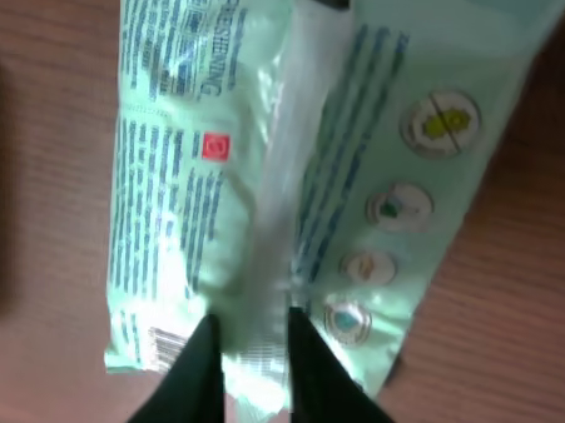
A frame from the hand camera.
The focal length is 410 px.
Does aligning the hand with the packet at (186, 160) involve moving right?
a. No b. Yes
a.
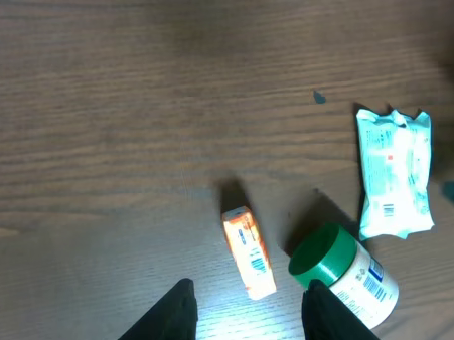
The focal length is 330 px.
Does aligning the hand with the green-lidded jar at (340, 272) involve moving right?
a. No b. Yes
b.
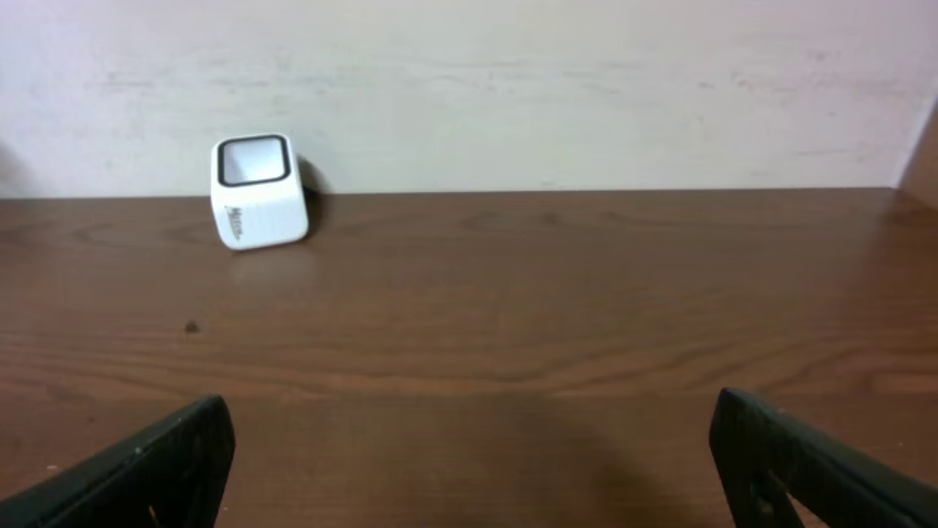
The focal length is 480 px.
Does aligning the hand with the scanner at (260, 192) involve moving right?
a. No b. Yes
a.
